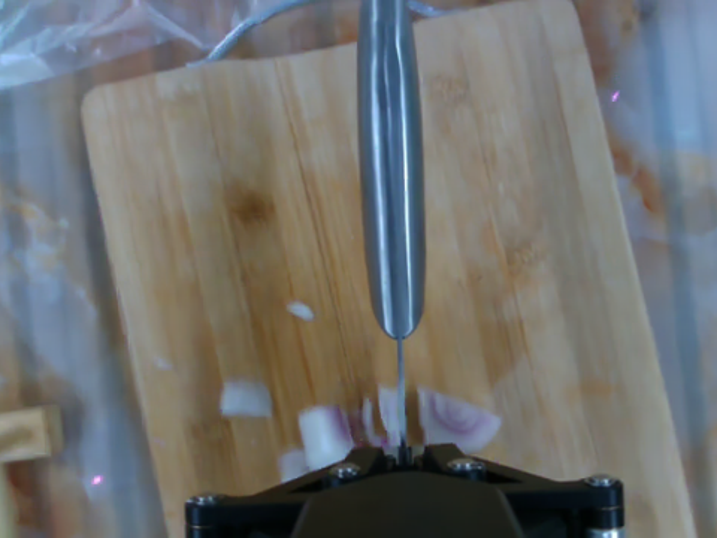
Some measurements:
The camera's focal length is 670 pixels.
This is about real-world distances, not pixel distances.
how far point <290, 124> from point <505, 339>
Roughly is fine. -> 0.14 m.
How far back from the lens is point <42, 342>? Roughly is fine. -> 0.34 m.
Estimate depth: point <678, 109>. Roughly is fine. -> 0.32 m.
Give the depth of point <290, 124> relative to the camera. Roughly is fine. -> 0.32 m.
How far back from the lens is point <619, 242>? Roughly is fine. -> 0.30 m.
